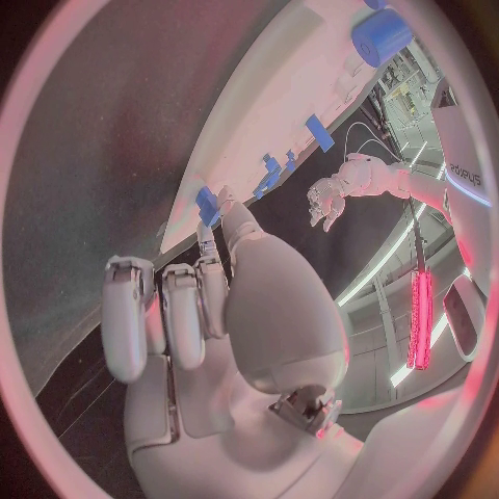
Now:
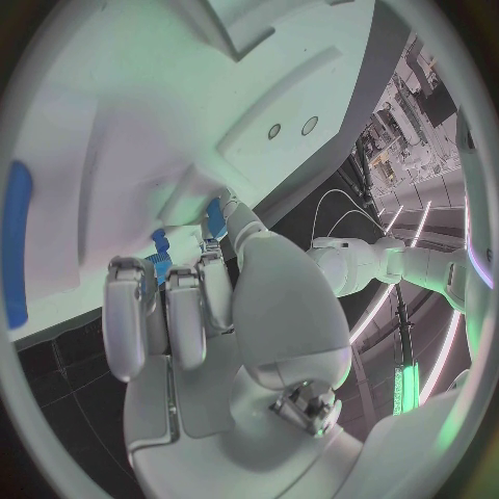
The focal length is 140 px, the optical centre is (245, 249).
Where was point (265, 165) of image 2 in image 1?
[330, 118]
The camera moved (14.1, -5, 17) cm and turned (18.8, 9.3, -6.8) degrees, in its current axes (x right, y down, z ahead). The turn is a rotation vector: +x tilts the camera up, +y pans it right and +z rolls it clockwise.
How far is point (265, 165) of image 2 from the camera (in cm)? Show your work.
In image 1: (330, 118)
Lens distortion: too large to triangulate
Depth by eye: about 13.7 cm
